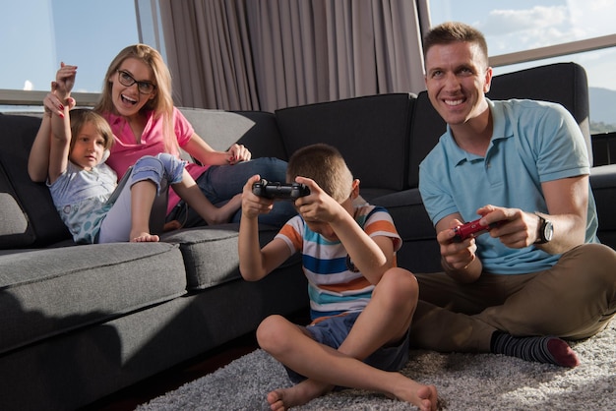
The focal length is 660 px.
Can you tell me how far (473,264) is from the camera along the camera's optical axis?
61.0 inches

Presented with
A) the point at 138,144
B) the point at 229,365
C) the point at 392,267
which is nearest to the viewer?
the point at 392,267

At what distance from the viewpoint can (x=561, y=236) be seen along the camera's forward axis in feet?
4.55

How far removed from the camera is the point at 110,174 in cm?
219

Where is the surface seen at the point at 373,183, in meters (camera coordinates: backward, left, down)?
(-2.80, -0.28, -0.09)

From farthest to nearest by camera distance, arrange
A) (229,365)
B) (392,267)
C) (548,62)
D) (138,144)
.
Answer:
(548,62), (138,144), (229,365), (392,267)

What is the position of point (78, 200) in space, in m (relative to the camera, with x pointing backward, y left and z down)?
(-2.04, 0.71, -0.02)

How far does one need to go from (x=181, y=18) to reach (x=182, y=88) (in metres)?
0.42

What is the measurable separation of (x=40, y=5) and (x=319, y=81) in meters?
1.59

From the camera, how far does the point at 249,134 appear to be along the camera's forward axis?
2.91 metres

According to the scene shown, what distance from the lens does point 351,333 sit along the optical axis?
1336 millimetres

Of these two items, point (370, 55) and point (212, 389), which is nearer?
point (212, 389)

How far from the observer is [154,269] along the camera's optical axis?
1.62m

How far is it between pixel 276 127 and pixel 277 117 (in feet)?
0.24

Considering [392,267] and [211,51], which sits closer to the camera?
[392,267]

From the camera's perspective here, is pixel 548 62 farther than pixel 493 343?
Yes

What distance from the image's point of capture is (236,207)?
219cm

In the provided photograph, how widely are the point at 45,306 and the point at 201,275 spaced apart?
19.1 inches

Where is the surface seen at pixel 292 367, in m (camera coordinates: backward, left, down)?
(-1.33, 0.03, 0.33)

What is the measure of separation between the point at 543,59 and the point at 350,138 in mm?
1395

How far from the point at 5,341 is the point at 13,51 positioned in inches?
94.0

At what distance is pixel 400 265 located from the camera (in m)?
2.33

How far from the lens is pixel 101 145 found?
2.12m
